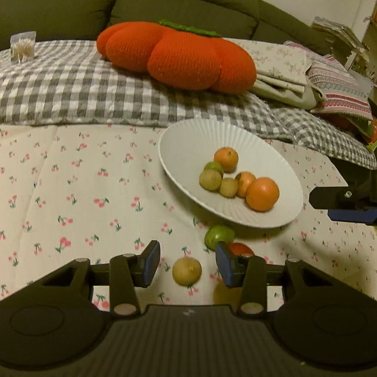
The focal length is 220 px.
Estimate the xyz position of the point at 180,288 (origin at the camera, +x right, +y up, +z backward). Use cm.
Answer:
(-0.8, -9.2, -18.3)

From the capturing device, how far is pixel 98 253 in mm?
185

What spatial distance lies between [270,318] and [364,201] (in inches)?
4.87

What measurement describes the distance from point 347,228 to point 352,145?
442mm

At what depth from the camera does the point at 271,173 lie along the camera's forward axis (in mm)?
322

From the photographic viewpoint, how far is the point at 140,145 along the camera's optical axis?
30.8 cm

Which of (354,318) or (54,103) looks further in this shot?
(54,103)

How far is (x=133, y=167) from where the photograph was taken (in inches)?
10.64

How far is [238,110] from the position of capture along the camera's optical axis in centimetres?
41.8

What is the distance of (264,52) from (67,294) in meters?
0.774

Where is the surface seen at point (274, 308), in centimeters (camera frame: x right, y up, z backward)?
(8.8, -12.2, -18.5)

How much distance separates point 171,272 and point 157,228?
0.049m

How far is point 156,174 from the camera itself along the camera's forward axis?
0.279 metres

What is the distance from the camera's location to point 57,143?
0.270 m

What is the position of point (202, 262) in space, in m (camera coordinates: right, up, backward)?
(0.014, -0.074, -0.209)

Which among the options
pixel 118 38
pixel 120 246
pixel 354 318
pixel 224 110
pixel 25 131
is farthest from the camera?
pixel 224 110

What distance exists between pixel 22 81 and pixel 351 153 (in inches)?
35.18

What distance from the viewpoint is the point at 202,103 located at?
38.8 cm

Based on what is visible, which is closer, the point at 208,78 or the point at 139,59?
the point at 139,59

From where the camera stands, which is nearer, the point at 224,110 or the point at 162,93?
the point at 162,93

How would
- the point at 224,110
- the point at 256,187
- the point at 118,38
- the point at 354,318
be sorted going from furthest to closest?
the point at 224,110, the point at 118,38, the point at 256,187, the point at 354,318

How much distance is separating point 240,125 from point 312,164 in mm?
189

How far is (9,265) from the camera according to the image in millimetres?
141
